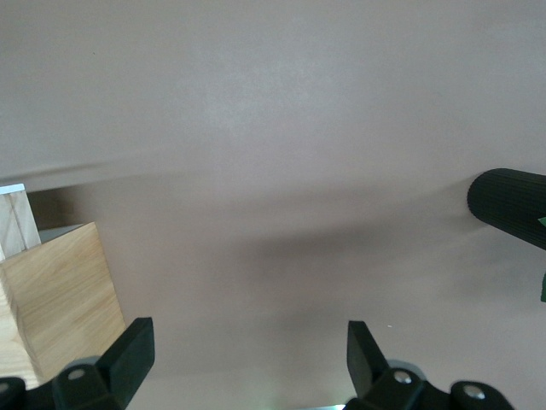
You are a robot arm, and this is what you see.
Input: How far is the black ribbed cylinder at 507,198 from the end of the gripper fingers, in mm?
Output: Roughly 445 millimeters.
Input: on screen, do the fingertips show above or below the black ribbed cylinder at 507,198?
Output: Below.
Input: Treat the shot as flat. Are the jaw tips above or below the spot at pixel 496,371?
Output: Above.
